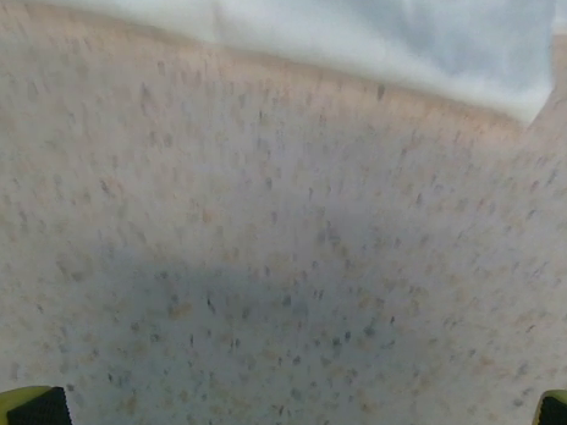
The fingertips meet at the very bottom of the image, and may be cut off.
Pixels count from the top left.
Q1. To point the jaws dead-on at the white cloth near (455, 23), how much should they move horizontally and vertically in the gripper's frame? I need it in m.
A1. Move the gripper 0.07 m right and 0.06 m up.

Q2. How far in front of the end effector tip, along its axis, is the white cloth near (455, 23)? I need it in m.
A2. The white cloth near (455, 23): 0.17 m.

